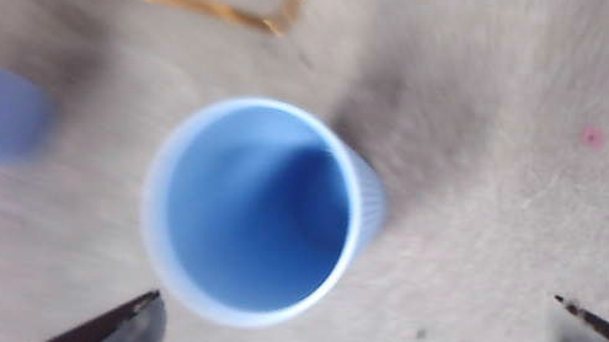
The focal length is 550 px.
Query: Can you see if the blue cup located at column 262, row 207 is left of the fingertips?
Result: Yes.
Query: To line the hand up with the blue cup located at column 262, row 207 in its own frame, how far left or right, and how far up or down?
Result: 51 millimetres left; 30 millimetres down.
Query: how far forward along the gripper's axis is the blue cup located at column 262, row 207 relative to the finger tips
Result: Roughly 137 millimetres.
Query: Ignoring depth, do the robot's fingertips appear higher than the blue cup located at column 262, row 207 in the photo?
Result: No.
